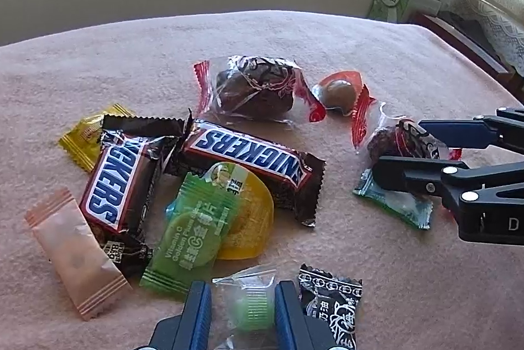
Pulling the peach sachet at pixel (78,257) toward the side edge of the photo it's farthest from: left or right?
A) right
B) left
A) right
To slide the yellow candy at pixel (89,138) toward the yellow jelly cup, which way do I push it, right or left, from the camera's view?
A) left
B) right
B) right
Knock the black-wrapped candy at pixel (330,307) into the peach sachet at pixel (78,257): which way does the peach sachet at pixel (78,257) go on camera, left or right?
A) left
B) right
A) left
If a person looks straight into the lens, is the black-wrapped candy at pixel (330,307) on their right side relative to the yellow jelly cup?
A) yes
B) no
B) no
